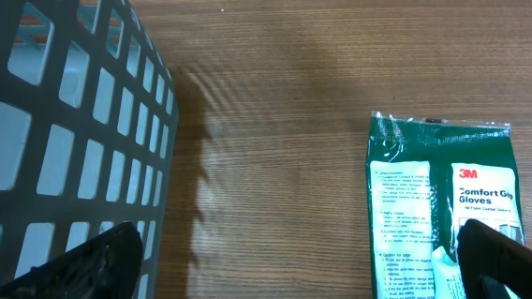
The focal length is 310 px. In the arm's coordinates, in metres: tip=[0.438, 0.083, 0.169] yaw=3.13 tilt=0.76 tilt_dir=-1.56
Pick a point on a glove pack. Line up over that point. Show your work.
Glove pack: at (440, 206)
Where the gripper would land: (303, 231)
Offset right in the image ~ 0.118 m
Offset up in the image ~ 0.021 m
Image right, in the arm's axes = (cos(yaw), sin(yaw)) = (cos(3.13), sin(3.13)) = (-1.000, 0.012)
Image up, in the arm's axes = (-sin(yaw), cos(yaw)) = (-0.012, -1.000)
Move = offset right * image right + offset up * image up = 0.118 * (-1.000, 0.012) + 0.021 * (-0.012, -1.000) = (-0.118, -0.020) m
Target = tip + move = (0.438, 0.083) + (-0.118, -0.020) = (0.320, 0.063) m
Distance to move = sqrt((-0.118)**2 + (-0.020)**2) = 0.120 m
Lined up before the move (within 0.02 m)? 0.120 >= 0.02, so no
